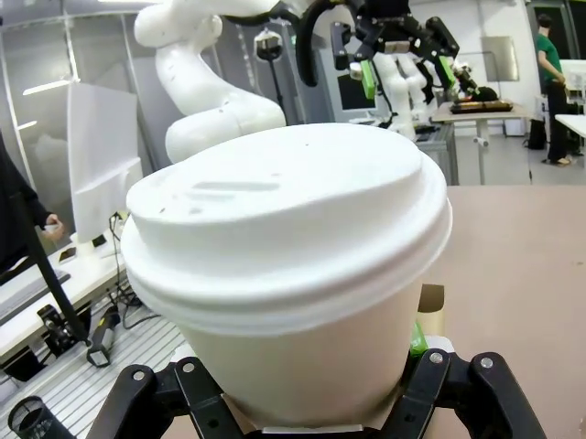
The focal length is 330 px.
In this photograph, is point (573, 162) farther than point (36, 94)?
Yes

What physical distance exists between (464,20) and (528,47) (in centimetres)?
119.4

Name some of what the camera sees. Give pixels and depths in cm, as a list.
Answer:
- cup [288,275]: 5.9 cm

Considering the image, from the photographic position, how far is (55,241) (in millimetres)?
1147

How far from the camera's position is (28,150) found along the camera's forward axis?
1.804 m

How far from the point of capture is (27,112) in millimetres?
1745

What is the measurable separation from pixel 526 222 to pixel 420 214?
0.515m

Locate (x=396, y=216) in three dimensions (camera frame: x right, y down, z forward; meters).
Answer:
(0.020, -0.002, 0.064)

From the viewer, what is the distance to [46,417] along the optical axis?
1.102 ft

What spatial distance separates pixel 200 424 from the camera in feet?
0.256

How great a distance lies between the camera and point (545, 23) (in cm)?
248.2

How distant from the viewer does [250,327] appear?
61mm

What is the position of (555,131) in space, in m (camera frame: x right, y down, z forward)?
(3.211, -1.179, 3.075)

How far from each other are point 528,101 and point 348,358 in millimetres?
6158

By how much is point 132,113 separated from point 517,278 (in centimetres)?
121.2

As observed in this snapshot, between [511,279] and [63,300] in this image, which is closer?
[511,279]

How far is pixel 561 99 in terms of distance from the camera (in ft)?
8.954

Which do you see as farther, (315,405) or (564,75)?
(564,75)
